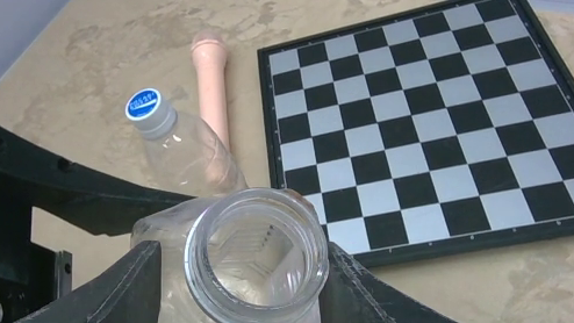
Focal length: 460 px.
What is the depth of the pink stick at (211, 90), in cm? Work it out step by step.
Physical size: about 3.6 cm
Edges: (197, 92), (226, 89)
Size in pixels = sqrt((226 - 197)^2 + (92 - 89)^2) = 29 px
Distance from the camera = focal length * physical size / size in pixels = 460 * 3.6 / 29 = 57.1 cm
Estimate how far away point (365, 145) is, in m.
0.477
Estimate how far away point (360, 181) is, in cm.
45.9
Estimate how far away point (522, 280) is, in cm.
39.2
